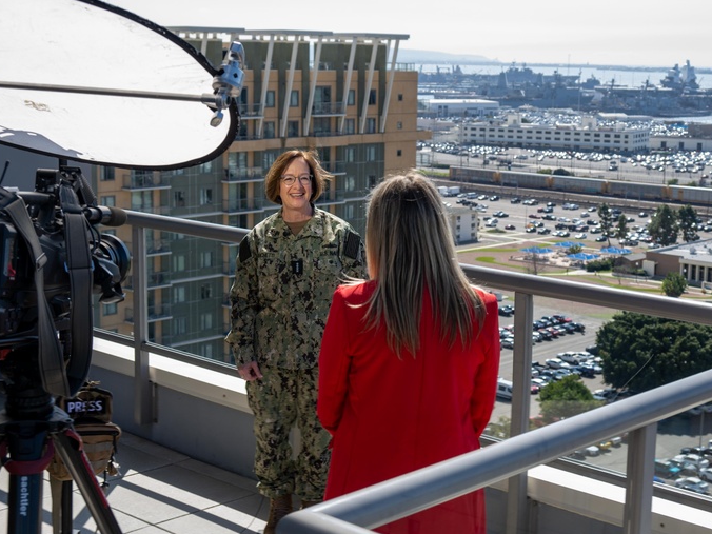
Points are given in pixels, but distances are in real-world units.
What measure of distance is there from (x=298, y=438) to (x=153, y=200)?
14.3 meters

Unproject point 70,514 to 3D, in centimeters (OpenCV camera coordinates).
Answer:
(-74, 64, 263)

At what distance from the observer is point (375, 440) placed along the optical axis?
220 cm

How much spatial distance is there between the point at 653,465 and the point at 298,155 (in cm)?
186

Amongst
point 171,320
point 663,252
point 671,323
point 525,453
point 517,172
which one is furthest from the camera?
point 517,172

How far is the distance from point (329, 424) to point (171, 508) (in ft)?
6.45

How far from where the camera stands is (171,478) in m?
4.37

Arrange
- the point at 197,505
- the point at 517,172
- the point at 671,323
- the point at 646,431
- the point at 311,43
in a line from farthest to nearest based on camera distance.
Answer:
1. the point at 517,172
2. the point at 311,43
3. the point at 197,505
4. the point at 671,323
5. the point at 646,431

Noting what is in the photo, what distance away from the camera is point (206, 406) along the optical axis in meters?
4.54

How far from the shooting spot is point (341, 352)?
2208mm

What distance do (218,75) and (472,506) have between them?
1.17 meters

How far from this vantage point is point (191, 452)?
4.64 m

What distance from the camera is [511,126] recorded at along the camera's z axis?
73100mm

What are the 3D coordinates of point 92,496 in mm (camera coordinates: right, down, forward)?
(-600, 523, 2321)

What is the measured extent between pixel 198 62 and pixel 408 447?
107 cm

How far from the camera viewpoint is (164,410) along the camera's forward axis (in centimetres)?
477

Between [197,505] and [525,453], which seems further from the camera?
[197,505]

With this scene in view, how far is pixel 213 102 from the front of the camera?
2.33 m

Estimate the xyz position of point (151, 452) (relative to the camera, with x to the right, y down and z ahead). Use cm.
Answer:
(-94, 86, 469)

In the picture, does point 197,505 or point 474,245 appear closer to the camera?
point 197,505

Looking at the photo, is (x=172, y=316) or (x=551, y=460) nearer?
(x=551, y=460)

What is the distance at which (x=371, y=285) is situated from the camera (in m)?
2.20

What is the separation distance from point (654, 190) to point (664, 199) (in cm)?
393
